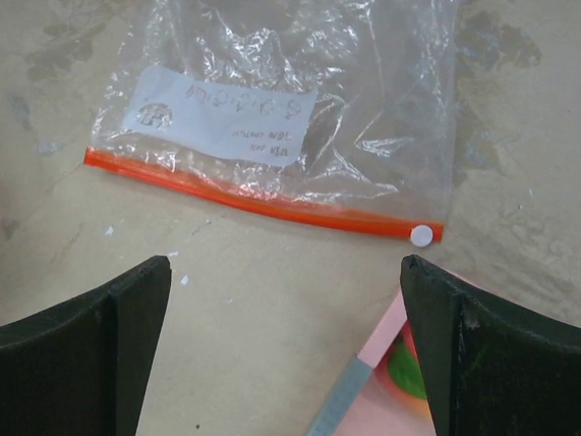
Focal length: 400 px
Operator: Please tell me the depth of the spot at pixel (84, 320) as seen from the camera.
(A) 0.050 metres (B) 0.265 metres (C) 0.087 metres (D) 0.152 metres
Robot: (C)
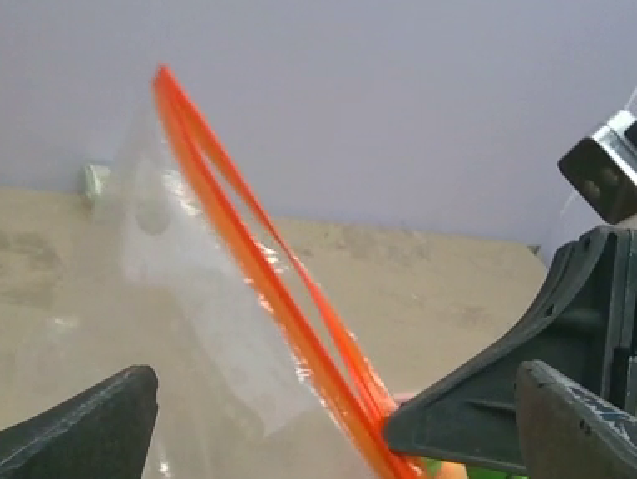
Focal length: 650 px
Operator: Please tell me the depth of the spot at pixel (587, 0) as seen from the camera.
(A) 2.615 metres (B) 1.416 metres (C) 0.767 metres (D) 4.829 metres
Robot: (C)
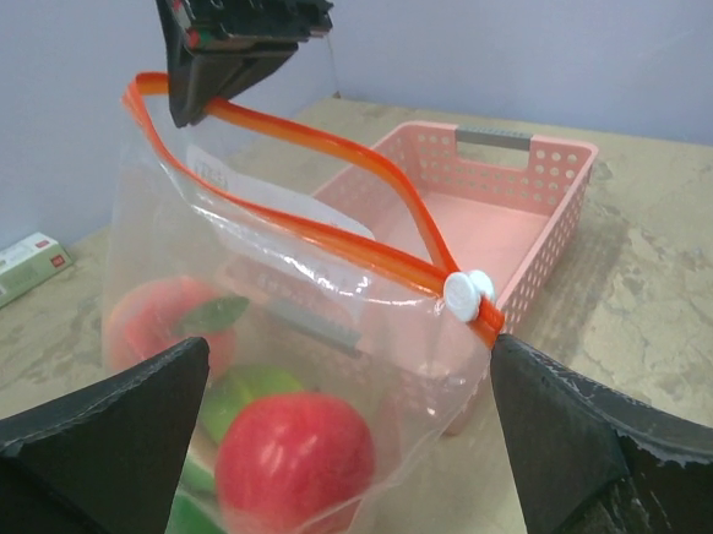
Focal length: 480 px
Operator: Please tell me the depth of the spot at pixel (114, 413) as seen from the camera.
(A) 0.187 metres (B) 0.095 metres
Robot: (B)
